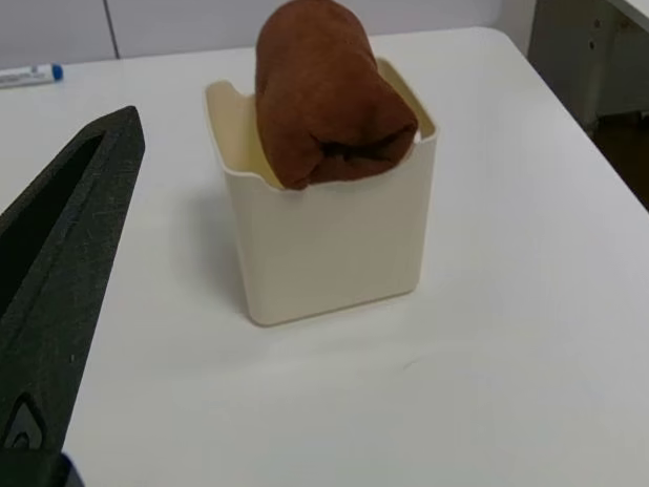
Prompt: Quick one: the towel roll narrower than 4 inches?
Response: Yes

Prompt: In this photo, which way must the towel roll travel vertically to reach the white box at [337, 238]: up or down?
Response: down

